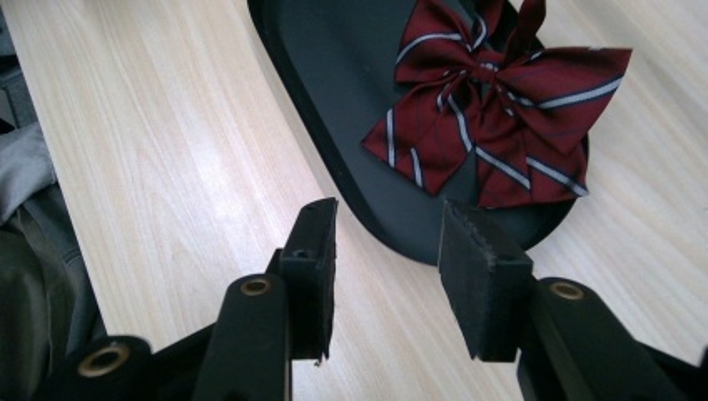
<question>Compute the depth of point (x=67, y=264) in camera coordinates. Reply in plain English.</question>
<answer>Point (x=67, y=264) sits about 35.7 cm away.</answer>
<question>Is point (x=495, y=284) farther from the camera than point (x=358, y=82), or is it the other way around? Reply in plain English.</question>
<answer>Probably point (x=358, y=82).</answer>
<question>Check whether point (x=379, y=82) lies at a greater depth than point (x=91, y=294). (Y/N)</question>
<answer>N.</answer>
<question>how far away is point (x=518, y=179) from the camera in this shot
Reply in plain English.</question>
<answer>It's roughly 22.0 cm from the lens.</answer>
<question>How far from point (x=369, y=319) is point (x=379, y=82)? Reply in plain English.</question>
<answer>They're about 16.7 cm apart.</answer>
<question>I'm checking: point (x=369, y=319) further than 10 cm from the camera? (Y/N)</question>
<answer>Y.</answer>
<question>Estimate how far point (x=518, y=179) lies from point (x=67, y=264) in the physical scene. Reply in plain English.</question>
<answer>Roughly 41.4 cm in a straight line.</answer>
